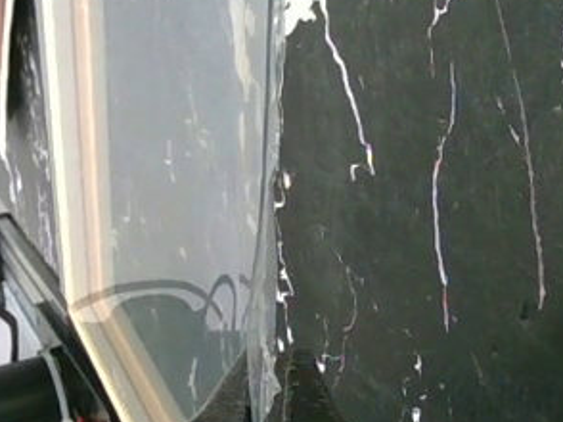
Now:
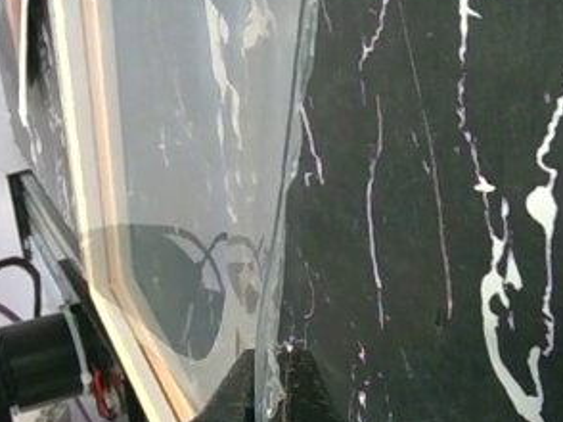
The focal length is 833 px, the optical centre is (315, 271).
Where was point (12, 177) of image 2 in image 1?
out of view
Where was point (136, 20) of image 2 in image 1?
[143, 28]
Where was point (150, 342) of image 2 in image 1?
[146, 379]
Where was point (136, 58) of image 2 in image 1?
[142, 69]
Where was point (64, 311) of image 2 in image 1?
[43, 355]
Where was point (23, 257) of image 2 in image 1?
out of view
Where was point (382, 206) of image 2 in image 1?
[452, 189]
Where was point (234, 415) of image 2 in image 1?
on the gripper
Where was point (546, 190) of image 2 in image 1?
out of view
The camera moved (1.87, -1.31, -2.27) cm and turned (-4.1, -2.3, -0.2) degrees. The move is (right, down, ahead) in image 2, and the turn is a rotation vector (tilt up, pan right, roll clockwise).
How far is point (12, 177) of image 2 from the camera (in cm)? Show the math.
Match in image 1: out of view, so can't triangulate
Depth by eye: about 82.1 cm
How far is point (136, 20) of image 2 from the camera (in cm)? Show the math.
Match in image 1: (143, 28)
Lens distortion: small
Without the rotation = (143, 28) rotated by (4.1, 2.3, 0.2) degrees = (175, -37)
Parallax in y = -37 - 20 = -57 px
Pixels from centre = -37 - 271 = -308 px
Depth = (focal length * move down - pixels from centre * move ahead) / parallax = (833 * (-1.31) - (-308) * (-2.27)) / (-57) = (-1091.23 - 699.16) / (-57) = -1790.39 / (-57) = 31.4 cm
